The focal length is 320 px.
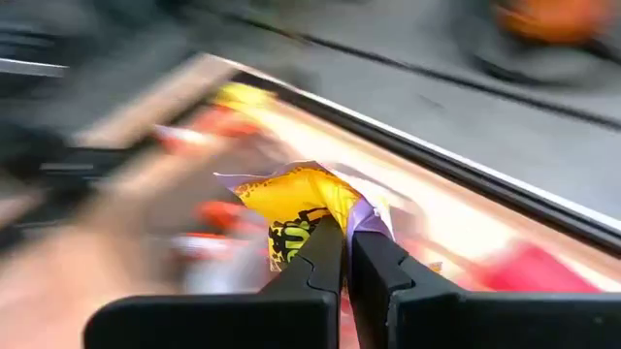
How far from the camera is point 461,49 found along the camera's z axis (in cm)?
208.9

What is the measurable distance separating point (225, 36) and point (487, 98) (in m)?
2.331

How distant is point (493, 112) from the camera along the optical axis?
5.412ft

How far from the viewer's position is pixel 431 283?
2.43 inches

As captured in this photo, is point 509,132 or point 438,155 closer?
point 438,155

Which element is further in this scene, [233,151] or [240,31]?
[240,31]

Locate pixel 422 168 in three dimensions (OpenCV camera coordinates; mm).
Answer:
(142, -9, 422)

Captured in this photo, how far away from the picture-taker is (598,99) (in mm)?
1558

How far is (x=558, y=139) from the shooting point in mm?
1453

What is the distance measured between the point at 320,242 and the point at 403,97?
6.345 feet

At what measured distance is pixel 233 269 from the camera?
1.045 ft

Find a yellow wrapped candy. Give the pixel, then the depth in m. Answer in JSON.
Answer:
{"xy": [295, 203], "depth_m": 0.114}

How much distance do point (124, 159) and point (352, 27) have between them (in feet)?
7.937

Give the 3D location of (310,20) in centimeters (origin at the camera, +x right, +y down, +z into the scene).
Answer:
(-5.9, -136.9, 278.9)

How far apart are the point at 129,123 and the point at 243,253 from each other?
489 millimetres

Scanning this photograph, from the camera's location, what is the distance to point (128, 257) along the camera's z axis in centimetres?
42.6

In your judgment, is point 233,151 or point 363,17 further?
point 363,17

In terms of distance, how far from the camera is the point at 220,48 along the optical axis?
2775mm
